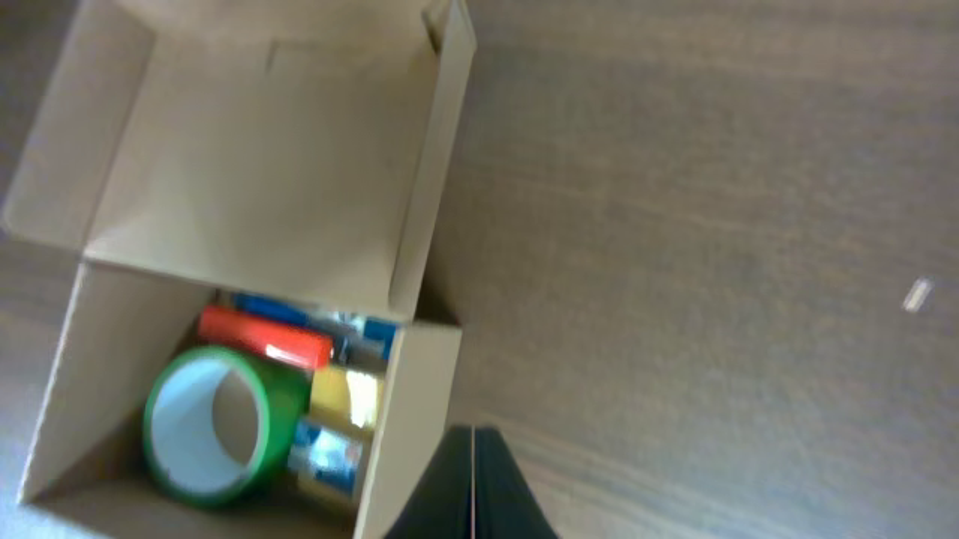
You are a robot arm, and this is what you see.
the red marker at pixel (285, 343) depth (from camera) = 29 cm.
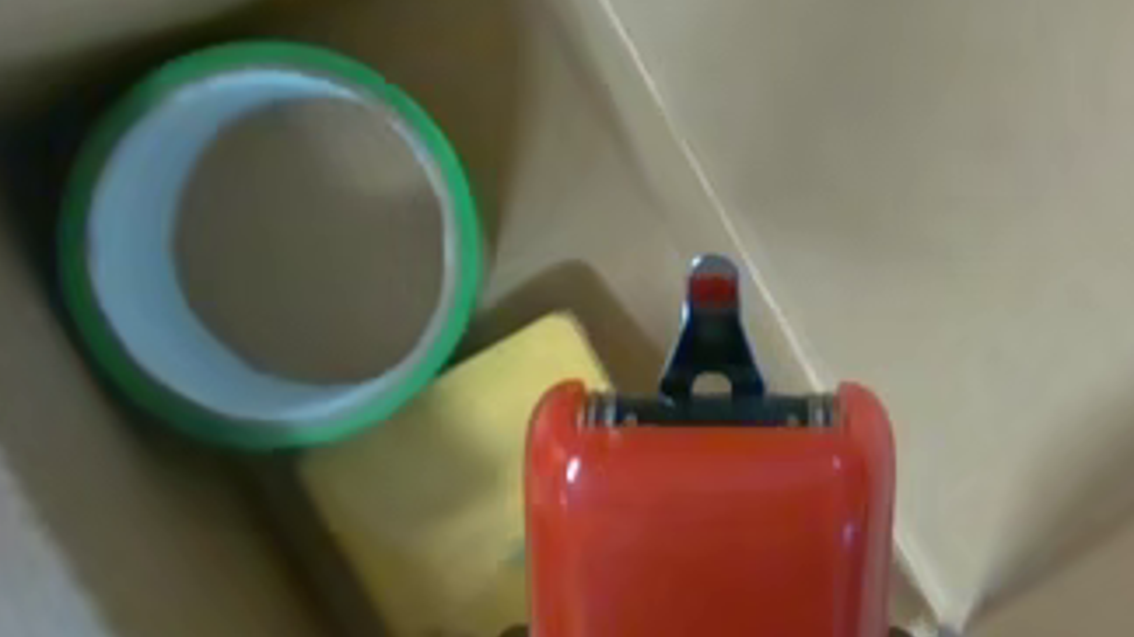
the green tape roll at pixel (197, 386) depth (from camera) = 26 cm.
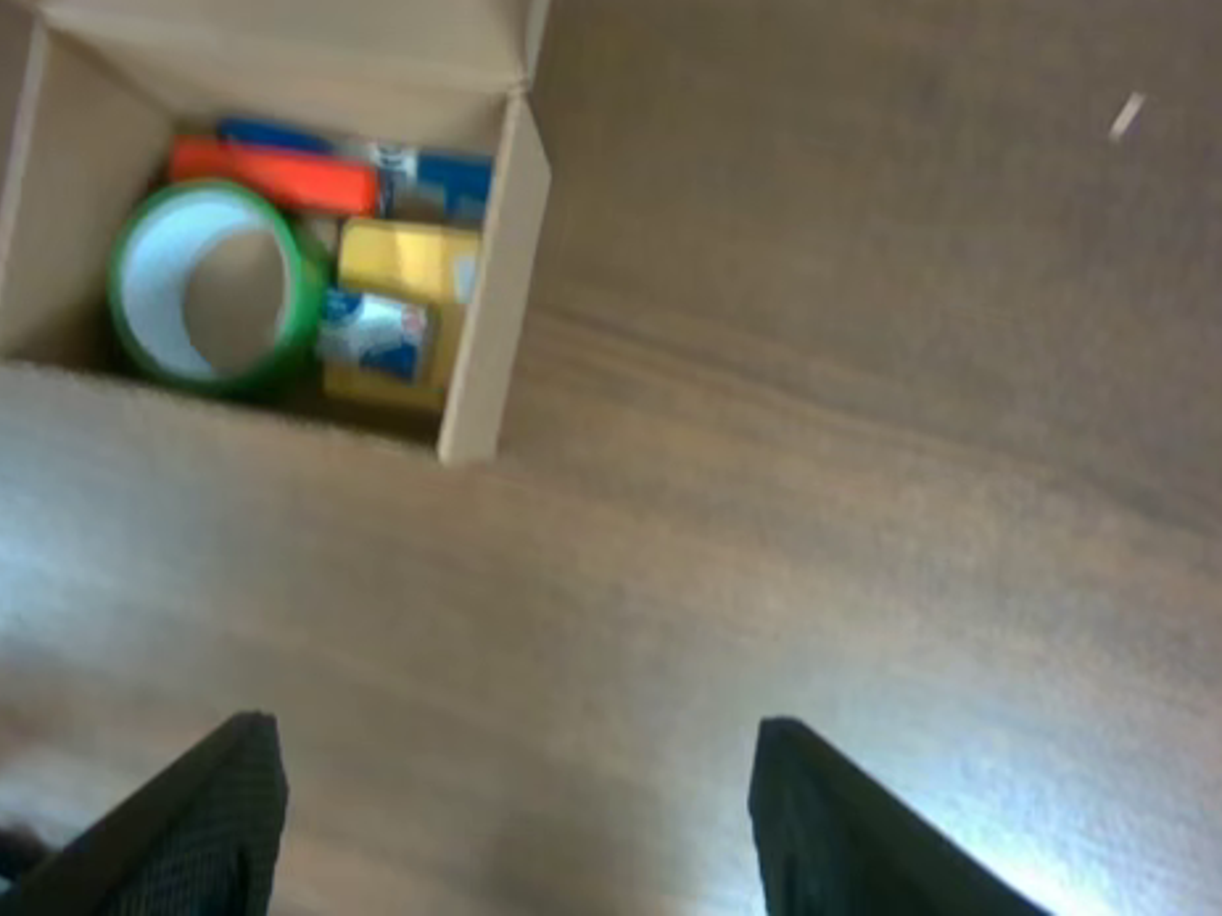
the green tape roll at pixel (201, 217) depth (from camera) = 39 cm.
